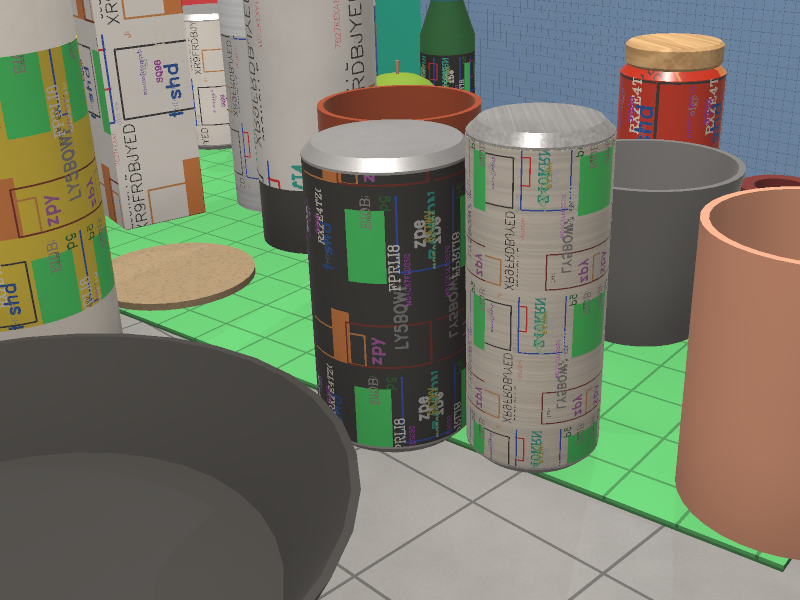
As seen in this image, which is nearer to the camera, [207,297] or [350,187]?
[350,187]

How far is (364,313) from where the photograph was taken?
0.378 metres

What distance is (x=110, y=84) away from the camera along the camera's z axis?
625 mm

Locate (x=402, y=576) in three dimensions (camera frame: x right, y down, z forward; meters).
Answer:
(0.001, 0.093, 0.340)

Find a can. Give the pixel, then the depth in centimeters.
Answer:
[536,281], 35.2 centimeters

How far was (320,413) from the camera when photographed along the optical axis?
0.354 meters

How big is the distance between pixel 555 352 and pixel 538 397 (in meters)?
0.019

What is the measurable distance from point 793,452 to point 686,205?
0.151 m

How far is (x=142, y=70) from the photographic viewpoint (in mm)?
633

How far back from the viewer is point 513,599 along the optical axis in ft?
1.074

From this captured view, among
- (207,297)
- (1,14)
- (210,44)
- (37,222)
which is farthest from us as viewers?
(210,44)

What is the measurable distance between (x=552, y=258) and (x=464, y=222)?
4.4 cm

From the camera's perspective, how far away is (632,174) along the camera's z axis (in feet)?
1.715

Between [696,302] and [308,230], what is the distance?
0.145 meters

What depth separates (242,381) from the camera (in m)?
0.391

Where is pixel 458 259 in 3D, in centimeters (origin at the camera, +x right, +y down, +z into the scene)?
(2.2, -1.5, 38.1)

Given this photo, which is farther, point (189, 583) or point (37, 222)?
point (37, 222)

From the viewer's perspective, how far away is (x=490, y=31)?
1.103 m
